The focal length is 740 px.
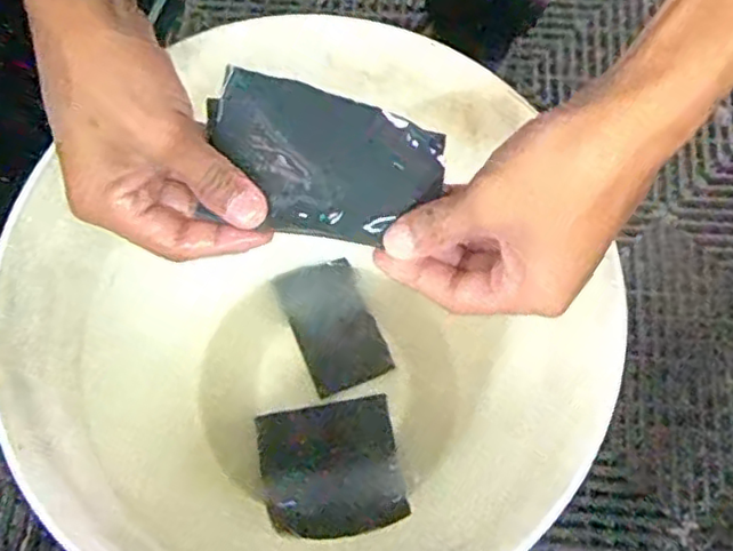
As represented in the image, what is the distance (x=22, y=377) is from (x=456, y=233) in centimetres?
22.8

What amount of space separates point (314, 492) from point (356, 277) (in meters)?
0.182

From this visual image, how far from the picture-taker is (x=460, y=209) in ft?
1.049

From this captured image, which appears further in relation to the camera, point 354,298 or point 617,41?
point 617,41

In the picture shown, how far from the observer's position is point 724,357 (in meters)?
0.642

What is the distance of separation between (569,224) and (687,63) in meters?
0.072

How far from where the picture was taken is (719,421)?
626mm

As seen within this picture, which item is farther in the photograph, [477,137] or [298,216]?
[477,137]

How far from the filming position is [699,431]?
62.5 centimetres

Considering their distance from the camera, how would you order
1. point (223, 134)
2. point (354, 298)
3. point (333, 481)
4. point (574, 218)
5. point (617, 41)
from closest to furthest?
point (574, 218)
point (223, 134)
point (333, 481)
point (354, 298)
point (617, 41)

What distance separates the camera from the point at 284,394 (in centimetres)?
60.7

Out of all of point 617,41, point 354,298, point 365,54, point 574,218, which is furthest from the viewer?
point 617,41

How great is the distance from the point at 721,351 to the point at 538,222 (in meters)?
0.428

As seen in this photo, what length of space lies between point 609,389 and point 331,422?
298mm

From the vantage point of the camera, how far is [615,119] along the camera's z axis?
0.918 feet

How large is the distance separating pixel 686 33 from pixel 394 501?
1.336 feet

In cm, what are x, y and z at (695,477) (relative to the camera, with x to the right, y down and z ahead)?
(27.2, 16.7, 61.0)

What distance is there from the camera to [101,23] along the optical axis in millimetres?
314

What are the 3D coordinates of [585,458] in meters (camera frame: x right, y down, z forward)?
(0.099, 0.083, 0.335)

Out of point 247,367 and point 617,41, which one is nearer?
point 247,367

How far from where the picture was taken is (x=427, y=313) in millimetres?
630

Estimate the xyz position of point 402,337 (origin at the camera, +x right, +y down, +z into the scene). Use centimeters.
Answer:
(3.0, 5.3, 62.5)

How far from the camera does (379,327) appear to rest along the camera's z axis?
0.629m
